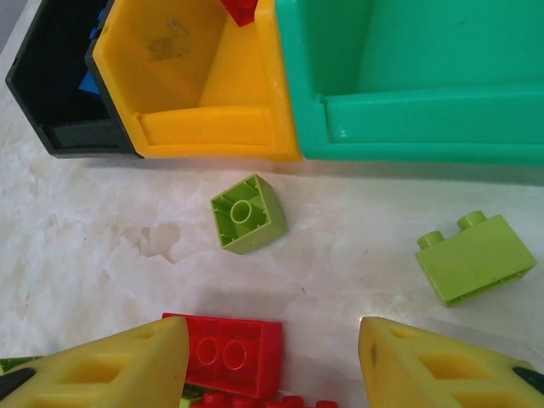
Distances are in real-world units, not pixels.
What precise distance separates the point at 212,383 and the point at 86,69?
285mm

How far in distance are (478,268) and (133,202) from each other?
234mm

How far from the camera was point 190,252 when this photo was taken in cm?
21.6

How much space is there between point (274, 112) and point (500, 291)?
120 millimetres

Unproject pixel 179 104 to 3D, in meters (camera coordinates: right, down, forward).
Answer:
(-0.066, -0.073, 0.236)

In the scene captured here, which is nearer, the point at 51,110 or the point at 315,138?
the point at 315,138

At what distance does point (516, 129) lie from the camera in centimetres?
11.3

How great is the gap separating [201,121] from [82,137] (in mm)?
128

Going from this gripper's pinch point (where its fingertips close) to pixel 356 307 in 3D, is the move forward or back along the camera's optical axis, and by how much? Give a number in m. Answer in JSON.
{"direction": "forward", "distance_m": 0.063}

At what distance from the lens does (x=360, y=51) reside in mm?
187

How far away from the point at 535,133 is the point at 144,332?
0.441 ft

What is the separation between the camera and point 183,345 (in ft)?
0.29

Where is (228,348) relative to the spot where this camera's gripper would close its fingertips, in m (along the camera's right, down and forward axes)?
(-0.021, 0.031, 0.063)

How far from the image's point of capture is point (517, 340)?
0.411 ft

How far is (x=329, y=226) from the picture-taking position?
0.577 ft

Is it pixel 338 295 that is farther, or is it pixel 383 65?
pixel 383 65

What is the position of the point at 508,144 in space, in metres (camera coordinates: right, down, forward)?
(0.083, -0.022, 0.116)

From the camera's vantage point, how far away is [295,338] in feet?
0.55

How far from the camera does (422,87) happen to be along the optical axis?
172 millimetres

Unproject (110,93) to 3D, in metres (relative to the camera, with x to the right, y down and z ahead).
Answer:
(-0.098, -0.069, 0.201)

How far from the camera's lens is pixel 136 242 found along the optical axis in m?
0.24

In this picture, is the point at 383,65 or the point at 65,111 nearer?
the point at 383,65

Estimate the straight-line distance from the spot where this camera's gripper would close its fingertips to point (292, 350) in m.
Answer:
0.08

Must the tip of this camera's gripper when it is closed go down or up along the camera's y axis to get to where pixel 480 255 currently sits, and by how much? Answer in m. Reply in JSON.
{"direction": "up", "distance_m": 0.019}

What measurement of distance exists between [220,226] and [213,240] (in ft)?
0.10

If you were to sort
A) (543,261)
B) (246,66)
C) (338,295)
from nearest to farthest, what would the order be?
(543,261) → (338,295) → (246,66)

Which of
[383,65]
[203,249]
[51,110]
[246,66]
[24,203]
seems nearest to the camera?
[383,65]
